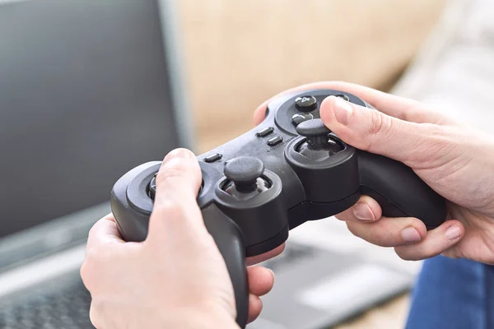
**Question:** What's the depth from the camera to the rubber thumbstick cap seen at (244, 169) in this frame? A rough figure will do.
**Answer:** 45 centimetres

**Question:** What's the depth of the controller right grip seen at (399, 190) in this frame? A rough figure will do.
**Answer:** 50 centimetres

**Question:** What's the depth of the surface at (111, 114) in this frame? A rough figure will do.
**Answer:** 66 centimetres

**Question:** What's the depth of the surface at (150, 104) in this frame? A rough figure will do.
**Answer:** 68 centimetres

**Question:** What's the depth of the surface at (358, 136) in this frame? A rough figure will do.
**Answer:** 48 centimetres

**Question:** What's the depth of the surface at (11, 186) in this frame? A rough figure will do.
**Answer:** 63 centimetres

